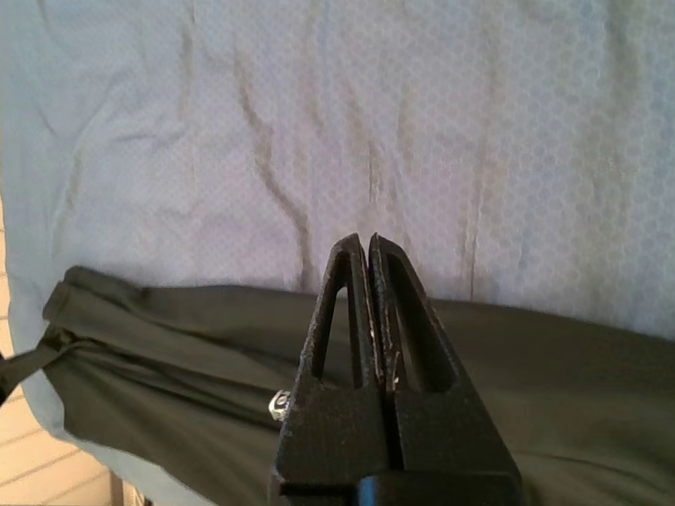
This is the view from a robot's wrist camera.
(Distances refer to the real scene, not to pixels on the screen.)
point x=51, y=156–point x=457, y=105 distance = 48.5 cm
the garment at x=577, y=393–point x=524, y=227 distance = 9.4 cm
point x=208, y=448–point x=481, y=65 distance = 35.5 cm
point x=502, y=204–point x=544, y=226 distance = 2.6 cm
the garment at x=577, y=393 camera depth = 24.1 cm
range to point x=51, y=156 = 52.9 cm
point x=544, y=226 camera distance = 25.3 cm
